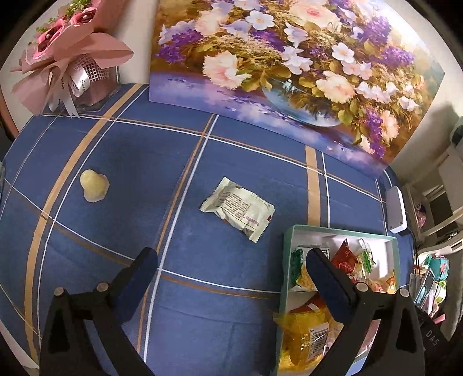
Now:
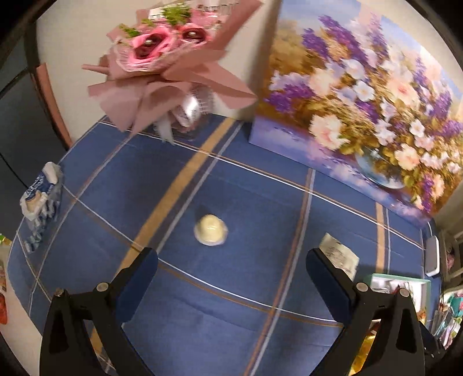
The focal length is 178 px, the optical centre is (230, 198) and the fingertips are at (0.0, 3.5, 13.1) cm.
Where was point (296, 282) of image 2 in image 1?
[179, 236]
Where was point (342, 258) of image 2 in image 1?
[241, 205]
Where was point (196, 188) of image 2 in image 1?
[91, 151]
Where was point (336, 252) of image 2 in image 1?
[233, 197]
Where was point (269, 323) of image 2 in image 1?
[152, 286]
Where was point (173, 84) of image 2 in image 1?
[55, 63]
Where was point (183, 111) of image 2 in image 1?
[74, 83]
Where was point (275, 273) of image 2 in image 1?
[154, 226]
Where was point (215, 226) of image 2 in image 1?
[89, 178]
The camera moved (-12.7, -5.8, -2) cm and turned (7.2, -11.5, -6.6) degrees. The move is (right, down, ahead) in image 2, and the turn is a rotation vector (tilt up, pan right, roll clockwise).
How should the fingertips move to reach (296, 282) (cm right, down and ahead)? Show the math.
In image 1: (179, 236)
Lens distortion: too large to triangulate
Depth by eye ≈ 23.6 cm
Right of the camera ≈ 10.0 cm
Down from the camera ≈ 12.8 cm
Offset = (right, down, depth) - fingertips = (10.0, 12.8, 23.6) - (0.0, 3.5, 13.1) = (10.0, 9.3, 10.5) cm
Would closing now pinch that exact spot? no
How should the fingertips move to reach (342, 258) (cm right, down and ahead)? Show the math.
In image 1: (241, 205)
Lens distortion: too large to triangulate
Depth by eye ≈ 24.0 cm
Right of the camera ≈ 18.4 cm
Down from the camera ≈ 10.0 cm
Offset = (right, down, depth) - fingertips = (18.4, 10.0, 24.0) - (0.0, 3.5, 13.1) = (18.4, 6.5, 10.9) cm
Would closing now pinch that exact spot? no
